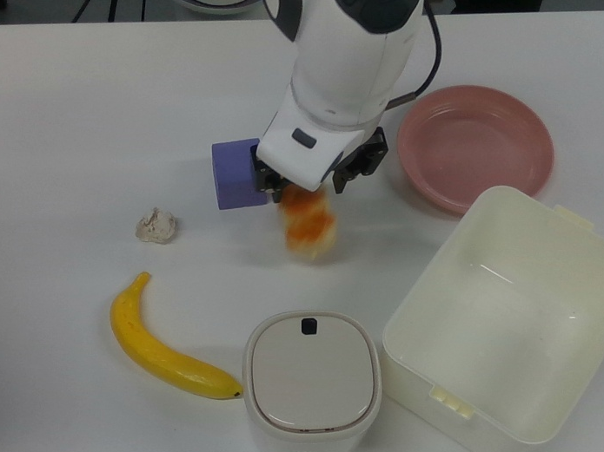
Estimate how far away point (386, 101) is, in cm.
65.6
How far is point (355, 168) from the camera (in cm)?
83.9
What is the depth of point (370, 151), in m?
0.804
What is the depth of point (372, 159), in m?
0.810
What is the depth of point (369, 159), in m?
0.812
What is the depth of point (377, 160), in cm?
81.5
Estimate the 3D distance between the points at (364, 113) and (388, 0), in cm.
11.6
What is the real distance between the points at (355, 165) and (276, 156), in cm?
19.3
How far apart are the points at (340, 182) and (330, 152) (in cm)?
19.8
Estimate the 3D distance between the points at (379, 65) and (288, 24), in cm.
9.5
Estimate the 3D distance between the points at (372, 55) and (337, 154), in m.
0.116
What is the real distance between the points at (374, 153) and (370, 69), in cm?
22.2
